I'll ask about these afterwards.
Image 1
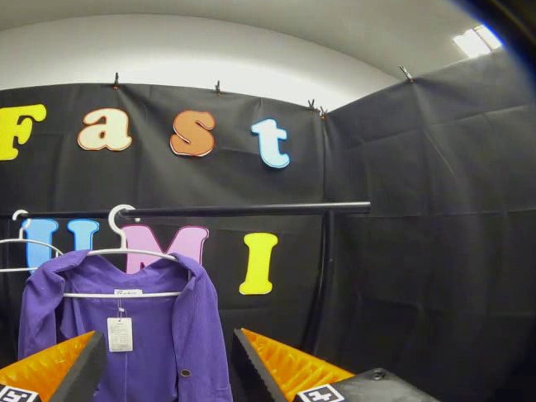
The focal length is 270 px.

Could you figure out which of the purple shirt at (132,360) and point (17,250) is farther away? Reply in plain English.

In terms of distance to the camera, between the purple shirt at (132,360) and point (17,250) the larger belongs to point (17,250).

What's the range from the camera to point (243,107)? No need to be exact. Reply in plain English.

Relative to the camera, point (243,107) sits at a depth of 124 cm.

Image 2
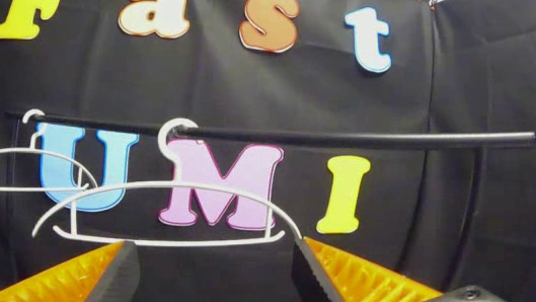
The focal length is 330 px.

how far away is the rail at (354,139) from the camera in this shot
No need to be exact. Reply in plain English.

The camera is separated from the rail at (354,139) by 33 cm.

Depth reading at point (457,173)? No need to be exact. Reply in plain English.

Along the camera's viewing axis, point (457,173) is 108 cm out.

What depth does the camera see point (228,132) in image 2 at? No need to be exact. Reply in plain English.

Along the camera's viewing axis, point (228,132) in image 2 is 38 cm out.

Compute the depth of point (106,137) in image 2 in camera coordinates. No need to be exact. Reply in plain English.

The camera sees point (106,137) in image 2 at a depth of 84 cm.

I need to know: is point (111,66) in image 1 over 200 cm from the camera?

No

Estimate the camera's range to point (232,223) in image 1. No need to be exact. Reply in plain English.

From where the picture was taken, point (232,223) in image 1 is about 109 cm away.

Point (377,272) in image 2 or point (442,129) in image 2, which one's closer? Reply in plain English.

Looking at point (442,129) in image 2 and point (377,272) in image 2, the camera sits closer to point (377,272) in image 2.

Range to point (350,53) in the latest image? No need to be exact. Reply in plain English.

Measured from the camera, point (350,53) in the latest image is 107 cm away.

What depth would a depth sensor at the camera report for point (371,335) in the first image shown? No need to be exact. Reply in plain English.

In camera coordinates, point (371,335) in the first image shown has a depth of 102 cm.

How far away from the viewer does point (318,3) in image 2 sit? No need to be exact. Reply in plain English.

The camera's distance to point (318,3) in image 2 comes out to 104 cm.

